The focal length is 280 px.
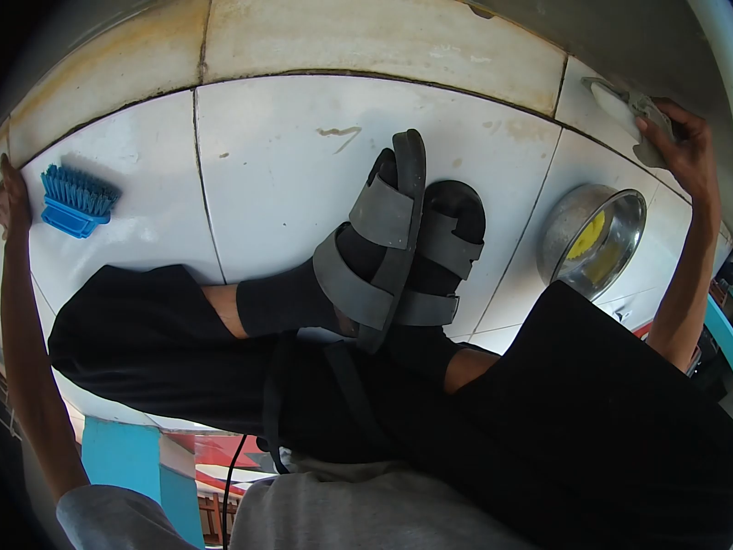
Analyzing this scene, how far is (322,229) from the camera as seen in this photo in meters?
0.295

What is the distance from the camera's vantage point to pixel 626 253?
0.335 meters

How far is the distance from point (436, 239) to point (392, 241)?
0.087 m

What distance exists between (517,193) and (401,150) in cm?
21.7

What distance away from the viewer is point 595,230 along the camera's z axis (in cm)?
32.3

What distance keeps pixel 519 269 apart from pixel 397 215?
29.5 cm

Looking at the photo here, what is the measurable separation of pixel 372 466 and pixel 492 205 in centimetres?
33.7

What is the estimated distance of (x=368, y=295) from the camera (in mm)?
257

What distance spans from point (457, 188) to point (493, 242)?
4.92 inches

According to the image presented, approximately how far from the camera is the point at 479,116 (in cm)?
23.9

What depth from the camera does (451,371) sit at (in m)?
0.266

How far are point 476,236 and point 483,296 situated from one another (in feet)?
0.556

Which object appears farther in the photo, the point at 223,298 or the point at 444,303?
the point at 444,303

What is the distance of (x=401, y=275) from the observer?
0.235m

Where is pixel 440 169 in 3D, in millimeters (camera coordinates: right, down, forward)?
(75, -111, 273)

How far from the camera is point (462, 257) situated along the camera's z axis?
295 millimetres

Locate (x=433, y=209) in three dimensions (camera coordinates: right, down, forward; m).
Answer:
(0.068, -0.069, 0.282)

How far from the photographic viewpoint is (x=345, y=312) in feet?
0.911

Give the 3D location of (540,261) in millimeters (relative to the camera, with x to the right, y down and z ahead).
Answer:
(248, -21, 351)
